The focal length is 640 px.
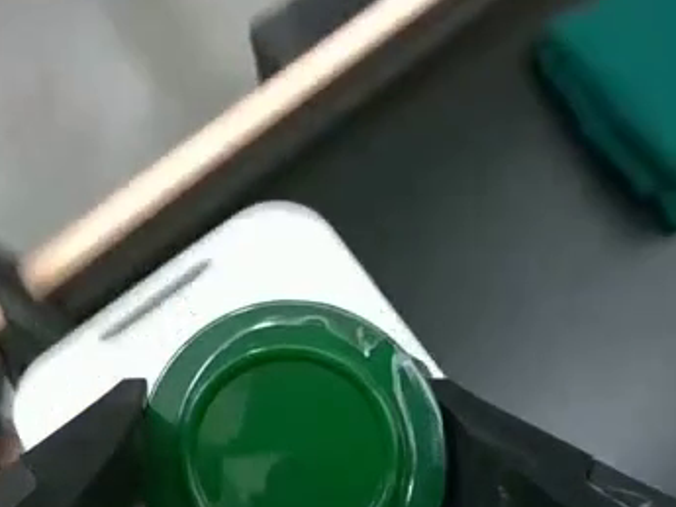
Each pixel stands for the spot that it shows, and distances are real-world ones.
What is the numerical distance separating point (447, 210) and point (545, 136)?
60mm

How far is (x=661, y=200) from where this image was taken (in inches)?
12.55

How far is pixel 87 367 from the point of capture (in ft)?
0.735

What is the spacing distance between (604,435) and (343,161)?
176 millimetres

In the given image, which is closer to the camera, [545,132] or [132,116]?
[545,132]

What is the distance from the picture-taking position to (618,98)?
1.016 feet

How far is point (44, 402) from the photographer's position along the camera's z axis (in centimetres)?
21.9

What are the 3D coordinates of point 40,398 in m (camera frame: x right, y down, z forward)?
(-0.111, 0.054, 0.219)

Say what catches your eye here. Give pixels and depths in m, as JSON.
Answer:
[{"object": "green lid", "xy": [294, 451], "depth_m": 0.088}, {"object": "white bin", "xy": [253, 259], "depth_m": 0.231}]

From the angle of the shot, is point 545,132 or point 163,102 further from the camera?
point 163,102

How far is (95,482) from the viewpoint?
66mm

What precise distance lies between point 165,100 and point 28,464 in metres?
1.249

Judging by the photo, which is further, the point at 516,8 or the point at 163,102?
the point at 163,102

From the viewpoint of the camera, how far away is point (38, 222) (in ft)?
3.862

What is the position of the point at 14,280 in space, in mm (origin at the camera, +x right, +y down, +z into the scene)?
(-156, 13, 285)

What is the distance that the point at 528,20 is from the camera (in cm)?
34.7

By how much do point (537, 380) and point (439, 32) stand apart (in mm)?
174

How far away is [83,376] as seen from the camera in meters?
0.224
